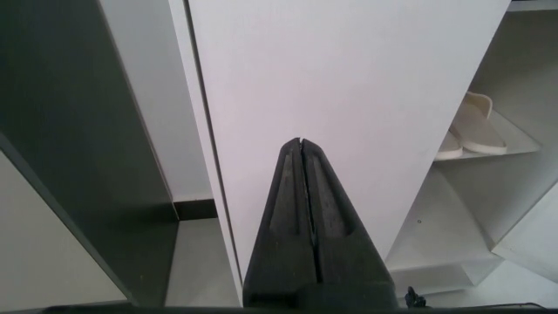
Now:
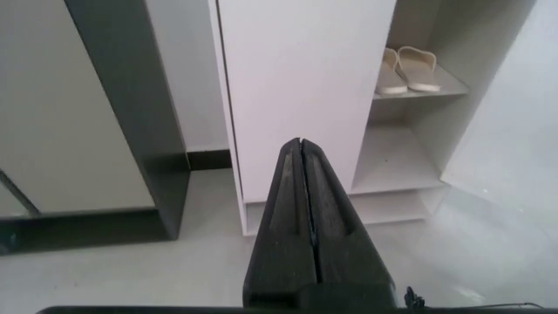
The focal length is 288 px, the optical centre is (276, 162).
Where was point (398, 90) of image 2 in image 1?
[450, 153]
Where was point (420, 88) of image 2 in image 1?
[480, 150]
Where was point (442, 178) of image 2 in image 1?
[494, 250]
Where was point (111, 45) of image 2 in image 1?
[39, 115]
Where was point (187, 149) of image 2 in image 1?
[173, 199]
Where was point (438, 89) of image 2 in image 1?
[503, 151]
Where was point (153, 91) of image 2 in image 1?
[123, 148]
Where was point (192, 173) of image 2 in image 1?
[181, 223]
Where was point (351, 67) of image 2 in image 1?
[401, 143]
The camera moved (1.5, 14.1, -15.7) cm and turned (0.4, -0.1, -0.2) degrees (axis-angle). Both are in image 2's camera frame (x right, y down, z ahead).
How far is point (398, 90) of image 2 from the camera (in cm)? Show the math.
Match in image 1: (450, 153)
Lens distortion: small
With the camera's turn undone = (450, 153) rotated by (-0.4, 0.1, 0.2) degrees = (451, 156)
Shift in y = 156 - 90 = 66 px
Pixels from centre = 156 - 162 = -6 px
Depth = (focal length * move down - pixels from centre * move ahead) / shift = (288 * 14.1 - (-6) * (-15.7)) / 66 = (4060.8 - 94.2) / 66 = 3966.6 / 66 = 60.1 cm
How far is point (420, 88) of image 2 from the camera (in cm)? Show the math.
Match in image 1: (480, 150)
Lens distortion: small
With the camera's turn undone = (480, 150) rotated by (-0.4, 0.1, 0.2) degrees = (481, 153)
Shift in y = 153 - 88 = 65 px
Pixels from centre = 153 - 162 = -9 px
Depth = (focal length * move down - pixels from centre * move ahead) / shift = (288 * 14.1 - (-9) * (-15.7)) / 65 = (4060.8 - 141.3) / 65 = 3919.5 / 65 = 60.3 cm
